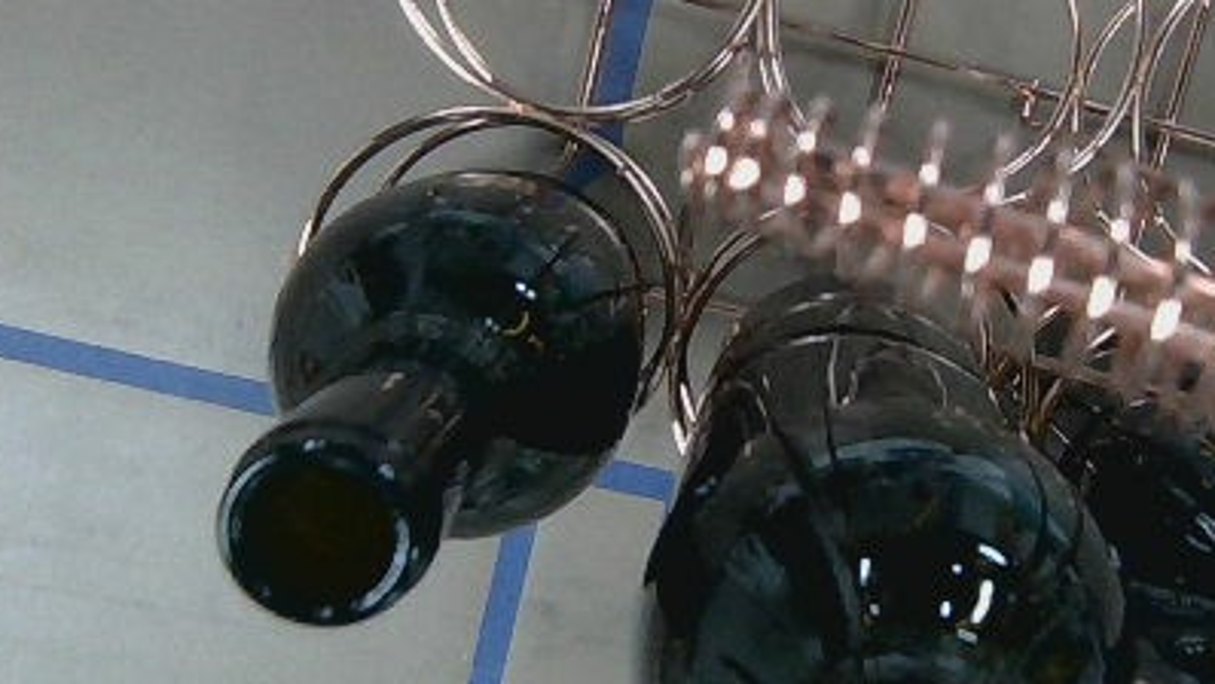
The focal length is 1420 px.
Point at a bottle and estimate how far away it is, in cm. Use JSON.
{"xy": [459, 328], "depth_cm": 24.6}
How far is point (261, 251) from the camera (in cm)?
42.6
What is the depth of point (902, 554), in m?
0.173
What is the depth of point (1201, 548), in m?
0.282
